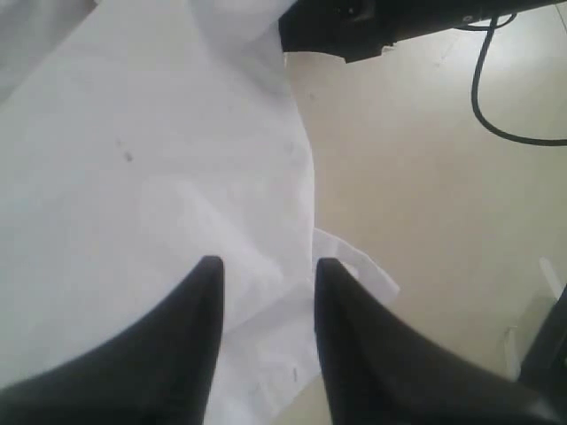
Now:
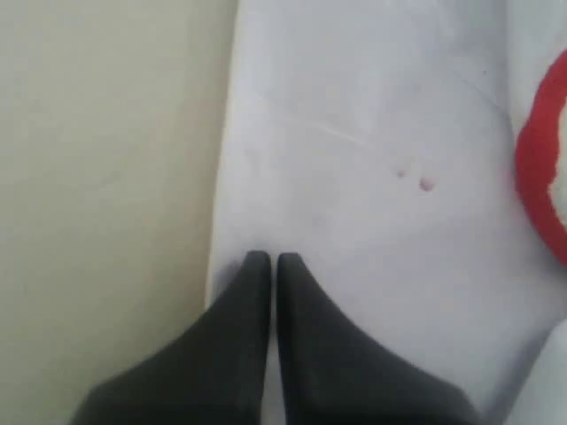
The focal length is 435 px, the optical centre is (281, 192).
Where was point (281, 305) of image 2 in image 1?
on the gripper
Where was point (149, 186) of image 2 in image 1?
out of view
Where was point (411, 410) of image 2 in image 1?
on the gripper
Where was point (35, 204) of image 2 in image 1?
out of view
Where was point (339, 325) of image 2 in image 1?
on the gripper
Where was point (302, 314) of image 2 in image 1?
on the gripper
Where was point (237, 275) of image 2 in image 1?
on the gripper
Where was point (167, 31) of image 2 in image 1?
out of view
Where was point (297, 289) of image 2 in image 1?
on the gripper
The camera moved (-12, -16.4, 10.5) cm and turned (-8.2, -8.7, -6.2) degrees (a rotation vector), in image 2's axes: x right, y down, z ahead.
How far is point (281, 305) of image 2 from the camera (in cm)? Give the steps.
Match in image 1: it moves with the camera, so can't triangulate
Estimated depth ~ 10.1 cm
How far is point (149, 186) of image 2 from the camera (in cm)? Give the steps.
Match in image 1: out of view, so can't triangulate
Estimated depth ~ 11.1 cm
